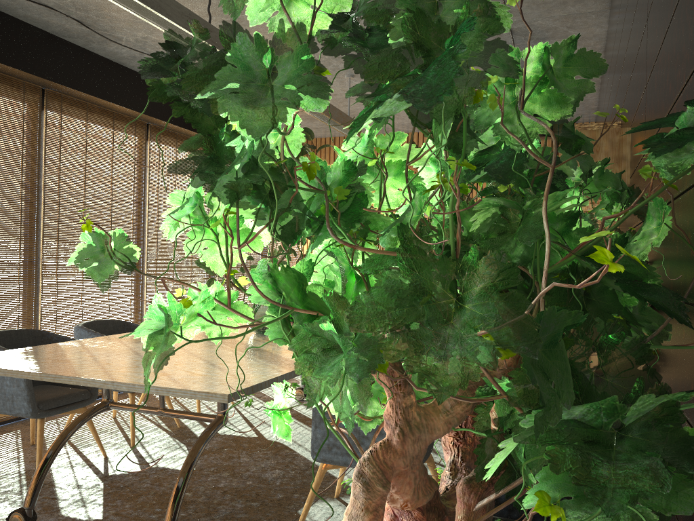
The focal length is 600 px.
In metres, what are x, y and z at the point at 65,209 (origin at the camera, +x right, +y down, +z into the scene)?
(-2.76, -0.50, 5.88)

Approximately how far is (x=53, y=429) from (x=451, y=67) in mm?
5682

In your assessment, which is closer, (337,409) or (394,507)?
(337,409)

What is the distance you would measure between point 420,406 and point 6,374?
2.99 m

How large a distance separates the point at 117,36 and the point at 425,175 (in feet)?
17.3

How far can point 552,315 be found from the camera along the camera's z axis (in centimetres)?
40

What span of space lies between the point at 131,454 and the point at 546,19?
4.73 meters

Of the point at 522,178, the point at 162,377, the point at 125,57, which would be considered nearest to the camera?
the point at 522,178

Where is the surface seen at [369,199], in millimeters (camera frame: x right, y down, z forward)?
(28, -77, 757)

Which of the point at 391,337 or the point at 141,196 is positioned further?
the point at 141,196

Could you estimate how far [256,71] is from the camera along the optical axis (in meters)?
0.50

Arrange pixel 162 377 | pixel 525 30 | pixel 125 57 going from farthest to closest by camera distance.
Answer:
1. pixel 125 57
2. pixel 525 30
3. pixel 162 377

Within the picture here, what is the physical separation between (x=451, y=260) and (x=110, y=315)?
666 cm

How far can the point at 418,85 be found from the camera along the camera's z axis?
0.45 metres

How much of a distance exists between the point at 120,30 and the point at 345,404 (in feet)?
18.5

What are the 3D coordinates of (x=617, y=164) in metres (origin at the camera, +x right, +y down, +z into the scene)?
(1.14, -0.40, 2.53)

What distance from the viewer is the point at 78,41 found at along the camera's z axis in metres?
5.58

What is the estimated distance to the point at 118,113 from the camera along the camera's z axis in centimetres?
654

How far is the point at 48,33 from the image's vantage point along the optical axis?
5.36 meters

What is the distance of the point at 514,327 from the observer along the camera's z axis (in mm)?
354

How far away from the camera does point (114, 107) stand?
248 inches

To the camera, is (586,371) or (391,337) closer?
(391,337)

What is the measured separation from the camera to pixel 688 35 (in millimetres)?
1196
